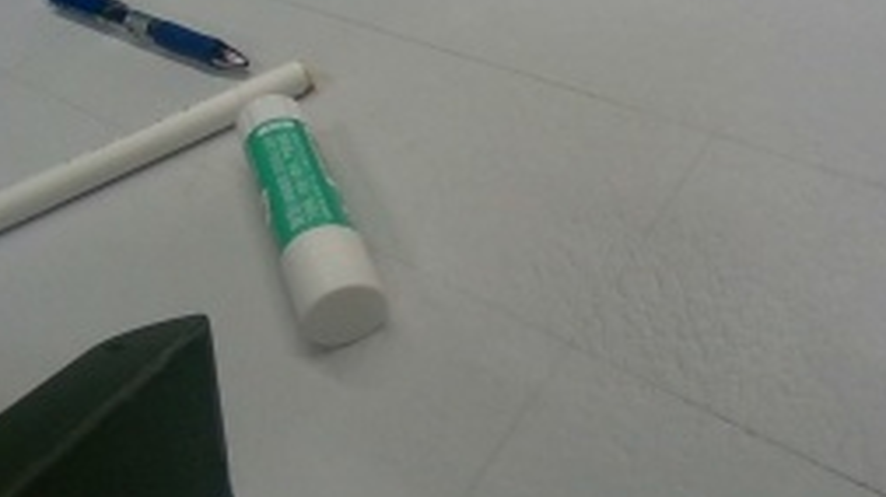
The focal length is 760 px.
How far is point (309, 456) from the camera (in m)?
0.212
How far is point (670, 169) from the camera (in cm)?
25.0
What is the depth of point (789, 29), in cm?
28.0
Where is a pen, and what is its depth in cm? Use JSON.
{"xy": [82, 1], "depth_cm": 35.6}
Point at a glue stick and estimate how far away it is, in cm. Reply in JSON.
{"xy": [330, 278], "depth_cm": 21.3}
